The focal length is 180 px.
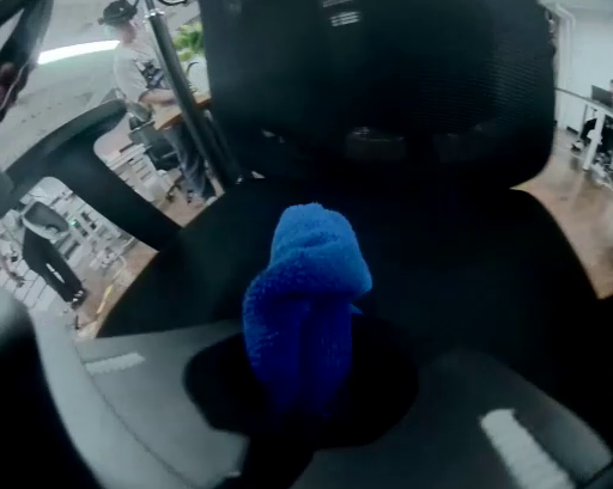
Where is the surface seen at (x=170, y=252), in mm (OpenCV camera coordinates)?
(-194, 17, 226)

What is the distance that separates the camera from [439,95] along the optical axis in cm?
12.3

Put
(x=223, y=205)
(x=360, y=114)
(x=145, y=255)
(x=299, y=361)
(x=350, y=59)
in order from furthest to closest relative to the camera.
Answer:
1. (x=145, y=255)
2. (x=223, y=205)
3. (x=360, y=114)
4. (x=350, y=59)
5. (x=299, y=361)

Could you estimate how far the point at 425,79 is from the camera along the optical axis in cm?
11.6

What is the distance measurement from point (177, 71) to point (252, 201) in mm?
402

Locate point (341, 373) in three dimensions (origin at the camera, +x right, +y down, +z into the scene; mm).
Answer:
(15, 55, 69)

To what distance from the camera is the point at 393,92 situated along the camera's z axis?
0.468 ft

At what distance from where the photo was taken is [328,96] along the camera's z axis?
16.8 centimetres

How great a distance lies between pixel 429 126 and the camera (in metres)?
0.159

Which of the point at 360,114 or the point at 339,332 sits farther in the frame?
the point at 360,114

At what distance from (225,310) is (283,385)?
0.387ft

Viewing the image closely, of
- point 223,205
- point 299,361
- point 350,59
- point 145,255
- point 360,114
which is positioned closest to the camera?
point 299,361

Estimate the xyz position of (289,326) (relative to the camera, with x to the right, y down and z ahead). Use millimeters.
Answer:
(-7, 32, 68)

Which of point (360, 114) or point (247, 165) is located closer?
point (360, 114)

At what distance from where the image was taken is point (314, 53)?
0.129m

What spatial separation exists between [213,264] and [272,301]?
0.551 ft

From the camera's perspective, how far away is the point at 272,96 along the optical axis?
183 millimetres

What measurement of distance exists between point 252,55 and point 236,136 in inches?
5.33

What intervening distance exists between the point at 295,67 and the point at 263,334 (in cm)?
24.6

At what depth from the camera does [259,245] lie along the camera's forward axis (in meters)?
0.214

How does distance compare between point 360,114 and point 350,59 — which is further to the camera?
point 360,114

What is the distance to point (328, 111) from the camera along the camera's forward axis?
0.610 ft

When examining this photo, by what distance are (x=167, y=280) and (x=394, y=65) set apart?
1.159 feet
